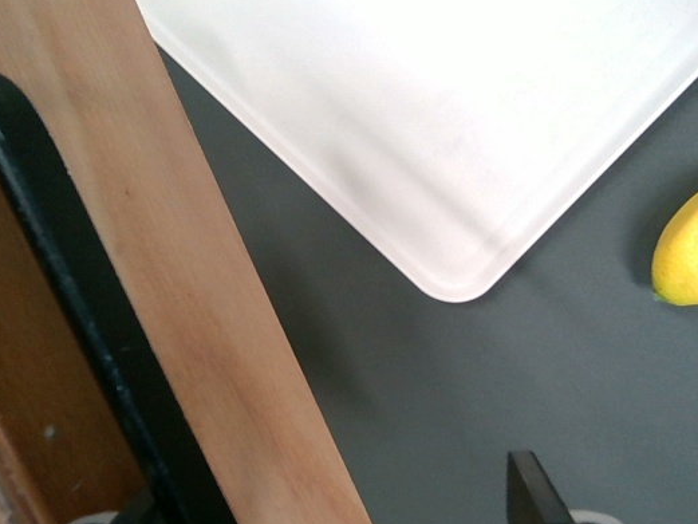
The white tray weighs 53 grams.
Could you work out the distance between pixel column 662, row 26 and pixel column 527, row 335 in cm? about 19.9 centimetres
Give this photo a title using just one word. Tabletop
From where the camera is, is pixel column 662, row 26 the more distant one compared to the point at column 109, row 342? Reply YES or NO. YES
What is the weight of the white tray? The white tray weighs 53 grams.
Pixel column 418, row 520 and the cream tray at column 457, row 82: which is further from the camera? pixel column 418, row 520
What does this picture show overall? It shows a dark grey surface with the corner of a white tray, part of a yellow fruit that looks like a lemon, and a wooden edge beside a black bar.
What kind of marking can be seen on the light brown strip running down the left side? It has a natural wood grain with fine streaks.
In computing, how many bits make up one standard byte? One standard byte is made up of eight bits.
